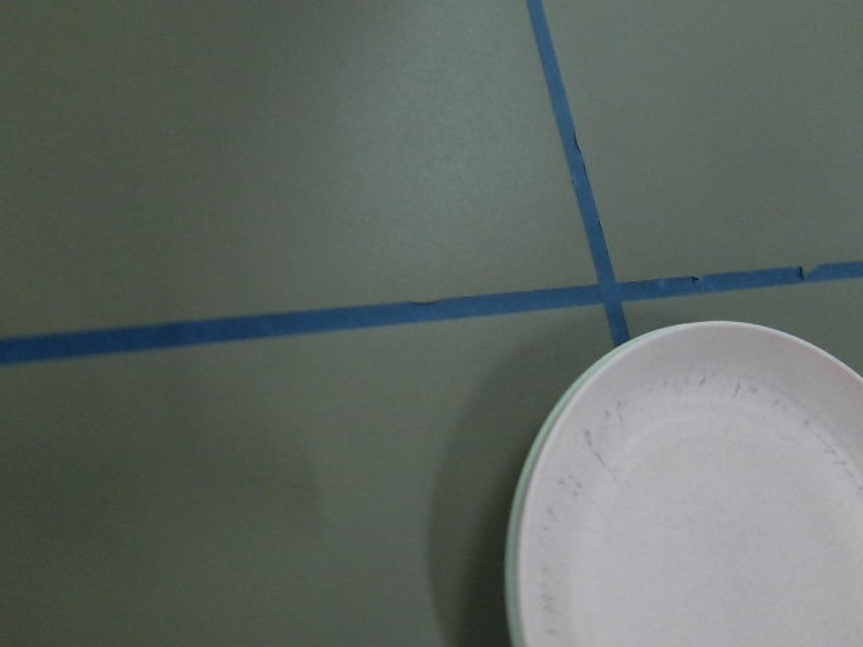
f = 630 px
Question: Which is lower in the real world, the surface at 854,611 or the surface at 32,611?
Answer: surface at 32,611

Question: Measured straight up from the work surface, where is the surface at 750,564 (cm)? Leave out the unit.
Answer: 1.8

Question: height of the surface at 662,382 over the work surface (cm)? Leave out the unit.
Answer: 2.8

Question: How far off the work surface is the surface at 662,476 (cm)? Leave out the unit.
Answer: 1.9

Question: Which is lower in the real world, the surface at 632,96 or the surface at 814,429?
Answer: surface at 632,96

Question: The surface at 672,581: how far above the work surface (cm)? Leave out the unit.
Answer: 1.8

